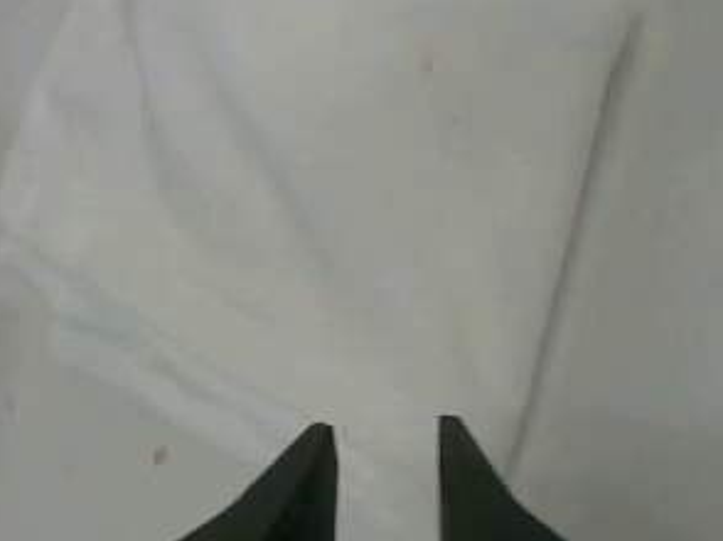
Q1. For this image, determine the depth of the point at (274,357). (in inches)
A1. 10.3 inches.

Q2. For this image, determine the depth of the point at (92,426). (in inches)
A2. 11.8 inches.

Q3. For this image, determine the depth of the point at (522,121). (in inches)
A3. 8.8 inches.

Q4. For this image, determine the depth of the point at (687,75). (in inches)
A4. 8.0 inches.

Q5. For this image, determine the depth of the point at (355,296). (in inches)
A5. 9.7 inches.

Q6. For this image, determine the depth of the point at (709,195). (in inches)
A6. 7.8 inches.

